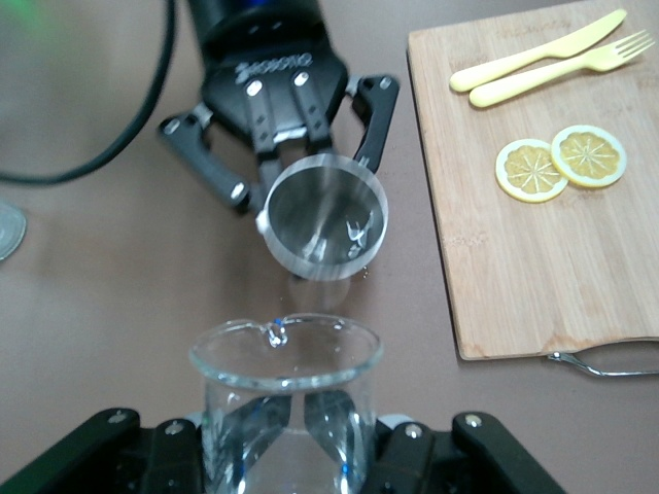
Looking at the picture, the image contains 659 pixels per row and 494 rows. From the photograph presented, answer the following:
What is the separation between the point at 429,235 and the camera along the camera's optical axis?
34.6 cm

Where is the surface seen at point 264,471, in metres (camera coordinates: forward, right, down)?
(0.099, -0.017, 0.056)

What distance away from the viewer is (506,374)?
0.970ft

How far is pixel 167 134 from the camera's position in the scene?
21.0 cm

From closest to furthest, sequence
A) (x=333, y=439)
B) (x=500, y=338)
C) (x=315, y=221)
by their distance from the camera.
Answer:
(x=333, y=439), (x=315, y=221), (x=500, y=338)

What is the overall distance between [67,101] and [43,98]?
0.128 ft

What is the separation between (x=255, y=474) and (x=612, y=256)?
1.011 ft

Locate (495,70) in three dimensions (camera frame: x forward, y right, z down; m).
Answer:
(0.364, 0.151, -0.164)

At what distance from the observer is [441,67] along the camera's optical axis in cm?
38.5

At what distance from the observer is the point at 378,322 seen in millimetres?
326

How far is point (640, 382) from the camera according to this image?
279 millimetres

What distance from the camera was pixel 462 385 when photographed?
298 mm

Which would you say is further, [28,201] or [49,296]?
[28,201]

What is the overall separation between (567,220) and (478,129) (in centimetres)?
11.0

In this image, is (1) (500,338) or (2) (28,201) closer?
(1) (500,338)

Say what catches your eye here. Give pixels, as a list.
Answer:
- glass (283, 407)

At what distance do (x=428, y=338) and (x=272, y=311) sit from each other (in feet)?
0.436

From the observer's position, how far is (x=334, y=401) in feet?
0.330
